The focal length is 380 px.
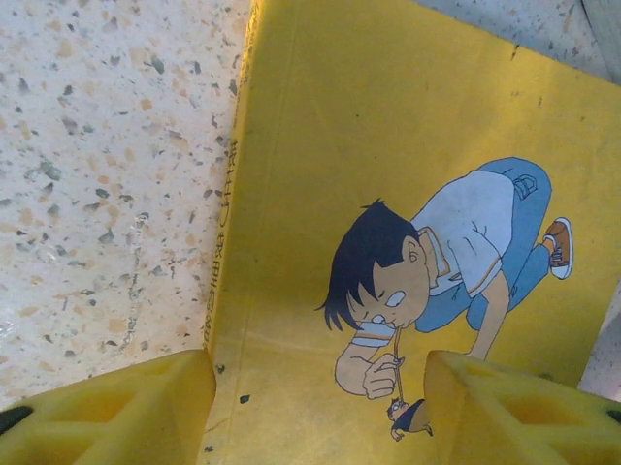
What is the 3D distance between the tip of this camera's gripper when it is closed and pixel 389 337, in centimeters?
2.6

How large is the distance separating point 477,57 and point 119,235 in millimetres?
101

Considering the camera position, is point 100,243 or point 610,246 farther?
point 610,246

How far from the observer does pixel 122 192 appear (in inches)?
3.39

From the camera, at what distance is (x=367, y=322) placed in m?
0.104

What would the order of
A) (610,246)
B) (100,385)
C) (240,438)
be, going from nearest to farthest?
1. (100,385)
2. (240,438)
3. (610,246)

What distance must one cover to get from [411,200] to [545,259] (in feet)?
0.192

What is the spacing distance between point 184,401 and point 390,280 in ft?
0.193

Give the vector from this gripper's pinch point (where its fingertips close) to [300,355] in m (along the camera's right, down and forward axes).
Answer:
(-0.004, -0.002, 0.005)

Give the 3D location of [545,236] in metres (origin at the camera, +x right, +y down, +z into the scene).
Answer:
(0.077, 0.002, 0.122)

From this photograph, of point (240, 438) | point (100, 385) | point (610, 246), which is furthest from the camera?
point (610, 246)

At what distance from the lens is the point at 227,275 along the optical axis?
0.087 m

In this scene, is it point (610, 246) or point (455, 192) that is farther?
point (610, 246)

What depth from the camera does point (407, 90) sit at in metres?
0.094

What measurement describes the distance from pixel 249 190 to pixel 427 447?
0.104 metres

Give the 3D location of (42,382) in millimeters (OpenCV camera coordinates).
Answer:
(-63, 36, 88)

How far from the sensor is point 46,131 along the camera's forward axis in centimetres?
7.8

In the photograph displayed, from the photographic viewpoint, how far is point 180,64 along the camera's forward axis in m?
0.085

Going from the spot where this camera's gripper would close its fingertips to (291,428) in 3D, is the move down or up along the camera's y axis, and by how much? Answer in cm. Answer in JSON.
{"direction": "down", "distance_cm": 1.9}

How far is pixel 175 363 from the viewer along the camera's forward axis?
81mm

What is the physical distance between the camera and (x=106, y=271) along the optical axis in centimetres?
8.8

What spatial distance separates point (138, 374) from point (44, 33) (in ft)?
0.231

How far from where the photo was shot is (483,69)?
0.328ft

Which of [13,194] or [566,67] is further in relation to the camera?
[566,67]

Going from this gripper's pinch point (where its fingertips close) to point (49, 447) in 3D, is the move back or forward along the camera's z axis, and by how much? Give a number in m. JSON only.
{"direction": "back", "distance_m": 0.033}

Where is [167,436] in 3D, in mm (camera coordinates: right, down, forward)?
(-27, 38, 70)
